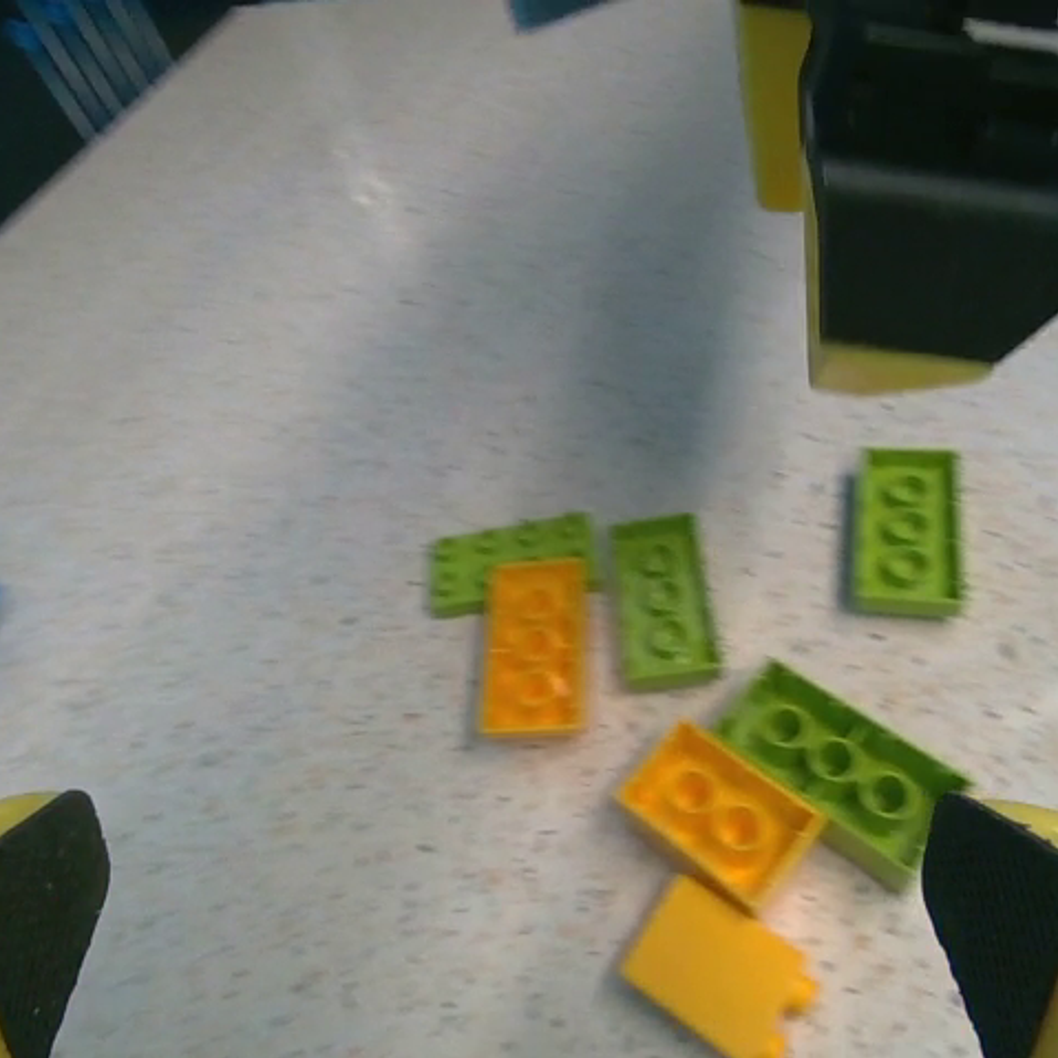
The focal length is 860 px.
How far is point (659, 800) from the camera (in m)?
0.249
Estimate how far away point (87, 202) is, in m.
0.630
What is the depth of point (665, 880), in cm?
25.0
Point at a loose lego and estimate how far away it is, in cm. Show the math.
Position in the image: (679, 665)
Opposite edges: (614, 611), (710, 595)
Span in the image = sqrt((710 - 614)^2 + (611 - 595)^2) = 97 px
Physical span: about 3.3 cm
Distance = focal length * physical span / span in the image = 860 * 3.3 / 97 = 29.3 cm
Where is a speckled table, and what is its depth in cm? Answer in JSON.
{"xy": [239, 398], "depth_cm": 44.0}
